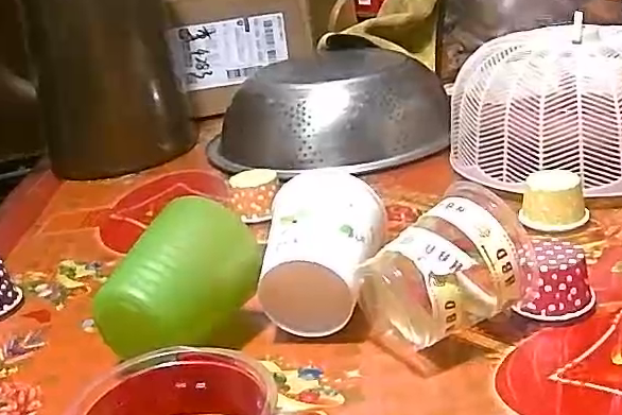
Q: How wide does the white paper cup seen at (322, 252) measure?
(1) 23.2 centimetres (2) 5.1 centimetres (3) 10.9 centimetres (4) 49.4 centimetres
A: 2
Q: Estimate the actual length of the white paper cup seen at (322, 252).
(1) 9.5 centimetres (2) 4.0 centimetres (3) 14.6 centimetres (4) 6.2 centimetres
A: 1
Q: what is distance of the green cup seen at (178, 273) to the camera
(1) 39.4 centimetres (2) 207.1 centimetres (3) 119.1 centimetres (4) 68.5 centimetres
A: 1
